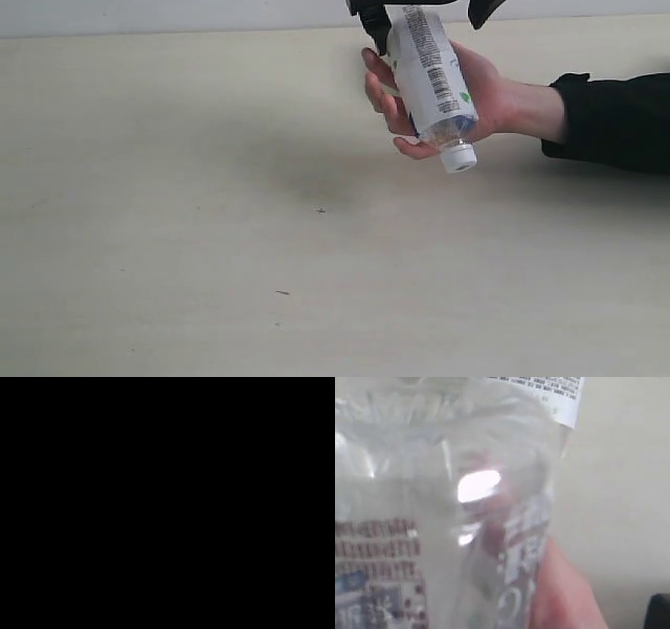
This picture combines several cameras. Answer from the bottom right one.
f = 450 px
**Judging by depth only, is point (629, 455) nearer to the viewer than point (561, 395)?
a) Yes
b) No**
b

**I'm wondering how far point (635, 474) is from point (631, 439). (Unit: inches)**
0.9 in

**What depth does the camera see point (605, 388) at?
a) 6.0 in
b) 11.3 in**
b

